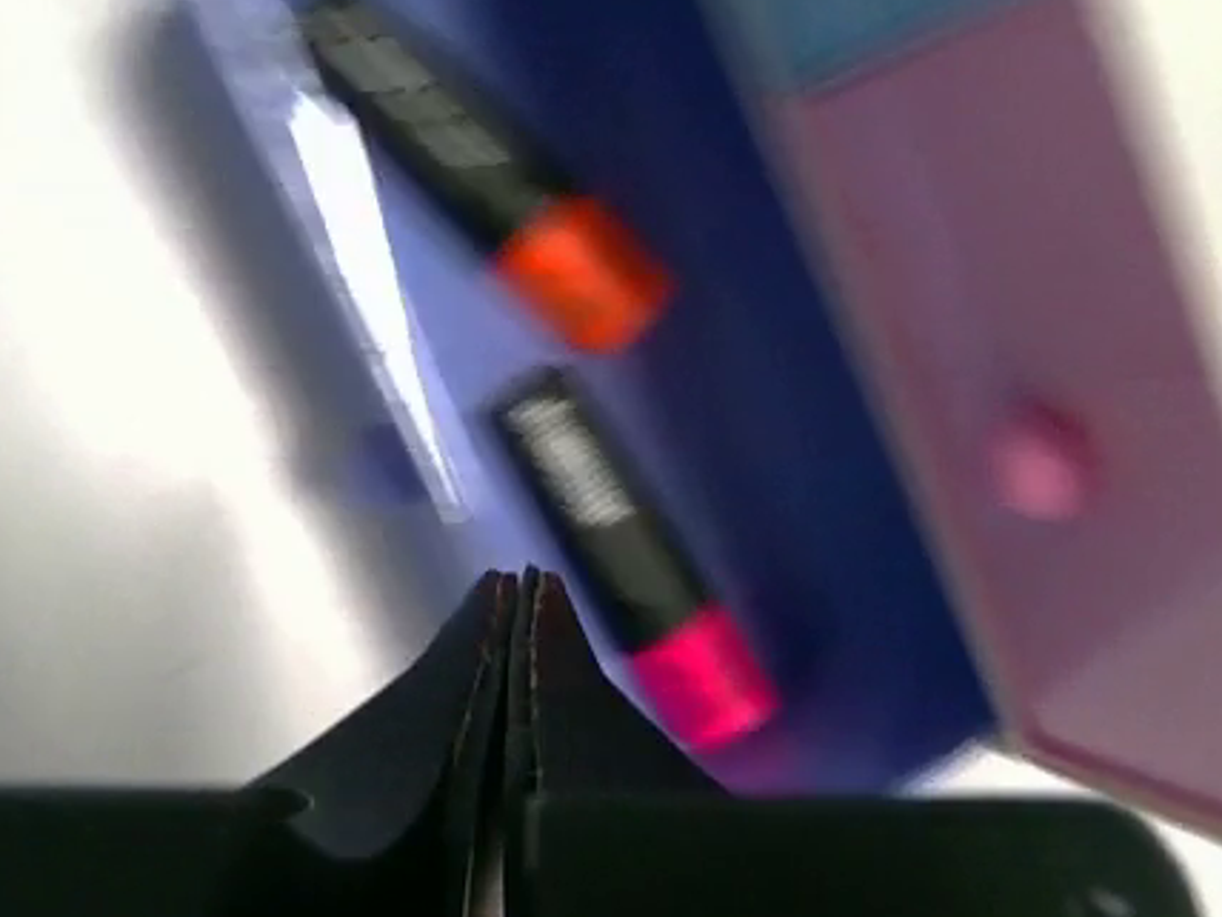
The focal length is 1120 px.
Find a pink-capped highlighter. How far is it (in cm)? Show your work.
Position in the image: (709, 692)
Opposite edges: (529, 375), (734, 738)
Size in pixels = sqrt((734 - 529)^2 + (738 - 375)^2) = 417 px
Physical size ≈ 10.6 cm
Depth = focal length * physical size / size in pixels = 1120 * 10.6 / 417 = 28.5 cm
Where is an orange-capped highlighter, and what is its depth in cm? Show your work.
Position in the image: (569, 258)
Opposite edges: (437, 205), (515, 126)
Size in pixels = sqrt((515 - 437)^2 + (205 - 126)^2) = 111 px
Physical size ≈ 2.6 cm
Depth = focal length * physical size / size in pixels = 1120 * 2.6 / 111 = 26.2 cm
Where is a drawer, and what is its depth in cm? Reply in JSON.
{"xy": [1000, 264], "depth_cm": 18.4}
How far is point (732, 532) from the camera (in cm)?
30.4
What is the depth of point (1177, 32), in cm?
14.8
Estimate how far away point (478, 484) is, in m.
0.279
